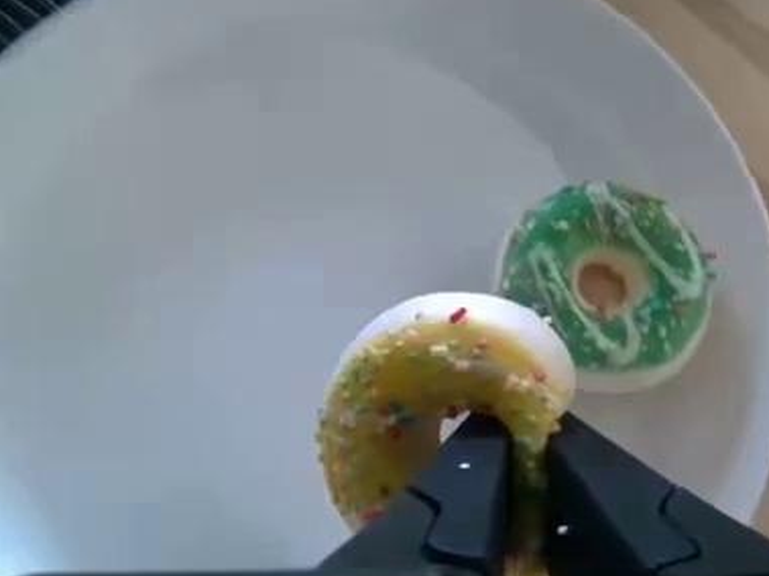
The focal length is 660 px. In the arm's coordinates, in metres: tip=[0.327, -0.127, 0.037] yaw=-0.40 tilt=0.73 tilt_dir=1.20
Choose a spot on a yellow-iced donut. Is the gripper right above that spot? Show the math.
Yellow-iced donut: at (422, 422)
Going straight down, the gripper lands at: (527, 431)
Gap right in the image ≈ -0.016 m
Gap up in the image ≈ 0.000 m
Image right, in the arm's axes = (cos(yaw), sin(yaw)) = (cos(-0.40), sin(-0.40)) = (0.921, -0.389)
Image up, in the arm's axes = (-sin(yaw), cos(yaw)) = (0.389, 0.921)
Move = gap right * image right + gap up * image up = -0.016 * (0.921, -0.389) + 0.000 * (0.389, 0.921) = (-0.015, 0.006) m
New position = tip + move = (0.327, -0.127) + (-0.015, 0.006) = (0.312, -0.121) m
Distance to move = sqrt((-0.015)^2 + 0.006^2) = 0.016 m
Lined up (within 0.02 m)? 0.016 < 0.02, so yes
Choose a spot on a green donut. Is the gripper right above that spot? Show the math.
Green donut: at (605, 283)
Going straight down, the gripper lands at: (527, 431)
Gap right in the image ≈ 0.021 m
Gap up in the image ≈ 0.039 m
Image right, in the arm's axes = (cos(yaw), sin(yaw)) = (cos(-0.40), sin(-0.40)) = (0.921, -0.389)
Image up, in the arm's axes = (-sin(yaw), cos(yaw)) = (0.389, 0.921)
Move = gap right * image right + gap up * image up = 0.021 * (0.921, -0.389) + 0.039 * (0.389, 0.921) = (0.035, 0.028) m
New position = tip + move = (0.327, -0.127) + (0.035, 0.028) = (0.362, -0.099) m
Distance to move = sqrt(0.035^2 + 0.028^2) = 0.045 m
Lined up (within 0.02 m)? 0.045 >= 0.02, so no
